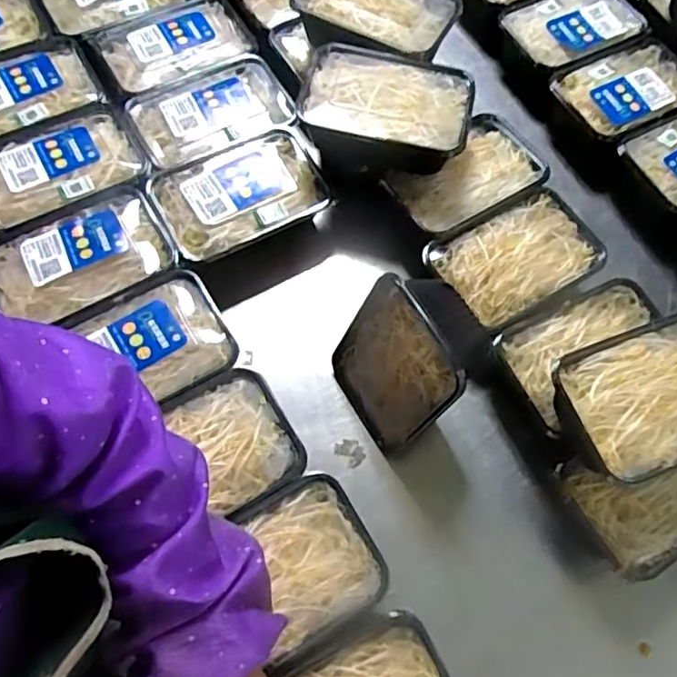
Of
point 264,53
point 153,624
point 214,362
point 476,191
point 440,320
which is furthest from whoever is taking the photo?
point 264,53

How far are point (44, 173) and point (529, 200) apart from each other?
529 millimetres

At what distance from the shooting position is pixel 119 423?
1.045 ft

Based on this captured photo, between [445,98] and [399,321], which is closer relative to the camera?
[399,321]

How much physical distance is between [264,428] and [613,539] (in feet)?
1.091

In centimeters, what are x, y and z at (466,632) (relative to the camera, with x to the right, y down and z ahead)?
(12.3, 28.0, 56.6)

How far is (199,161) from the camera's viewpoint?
65.5 centimetres

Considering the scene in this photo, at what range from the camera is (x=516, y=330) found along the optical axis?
1.946ft

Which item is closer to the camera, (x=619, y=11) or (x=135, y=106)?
(x=135, y=106)

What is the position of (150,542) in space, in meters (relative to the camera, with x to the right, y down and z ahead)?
(-0.105, 0.113, 0.335)

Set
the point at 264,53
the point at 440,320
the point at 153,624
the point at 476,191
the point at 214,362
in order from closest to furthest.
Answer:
the point at 153,624 → the point at 440,320 → the point at 214,362 → the point at 476,191 → the point at 264,53

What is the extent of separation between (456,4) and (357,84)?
163 mm

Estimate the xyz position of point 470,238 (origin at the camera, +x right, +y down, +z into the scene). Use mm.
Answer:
(143, -108, 632)

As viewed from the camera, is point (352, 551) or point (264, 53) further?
point (264, 53)

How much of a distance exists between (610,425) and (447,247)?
9.69 inches

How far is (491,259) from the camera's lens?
0.621 m

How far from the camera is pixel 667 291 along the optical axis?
2.219ft

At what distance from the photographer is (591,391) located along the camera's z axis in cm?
51.2

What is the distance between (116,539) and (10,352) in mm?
125

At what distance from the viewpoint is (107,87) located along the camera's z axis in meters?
0.706

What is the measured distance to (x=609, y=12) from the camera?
0.775 m

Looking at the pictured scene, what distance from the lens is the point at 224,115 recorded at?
0.682m

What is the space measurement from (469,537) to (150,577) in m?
0.358
